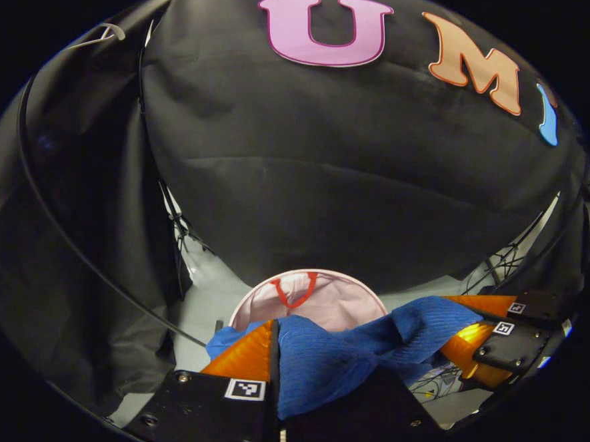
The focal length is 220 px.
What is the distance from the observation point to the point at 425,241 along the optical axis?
0.589 m

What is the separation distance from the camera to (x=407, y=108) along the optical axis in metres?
0.372

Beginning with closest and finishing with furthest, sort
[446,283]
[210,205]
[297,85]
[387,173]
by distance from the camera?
[297,85]
[387,173]
[210,205]
[446,283]

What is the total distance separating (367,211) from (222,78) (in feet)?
1.777

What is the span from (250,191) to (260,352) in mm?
502

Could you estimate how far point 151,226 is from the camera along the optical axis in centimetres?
54.6

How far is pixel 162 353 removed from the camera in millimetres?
541

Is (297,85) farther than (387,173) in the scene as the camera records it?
No

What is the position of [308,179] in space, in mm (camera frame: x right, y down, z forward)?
(34, -117, 518)

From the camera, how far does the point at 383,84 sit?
346 millimetres

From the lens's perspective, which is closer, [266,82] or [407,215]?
[266,82]

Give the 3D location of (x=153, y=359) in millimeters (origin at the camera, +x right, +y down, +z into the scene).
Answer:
(-509, 571, 482)

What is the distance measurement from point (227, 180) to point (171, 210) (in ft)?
0.861

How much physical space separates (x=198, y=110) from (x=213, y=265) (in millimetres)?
722

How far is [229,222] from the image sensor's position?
2.044 feet

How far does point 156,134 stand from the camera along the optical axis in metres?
0.478

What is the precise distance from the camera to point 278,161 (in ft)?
1.653
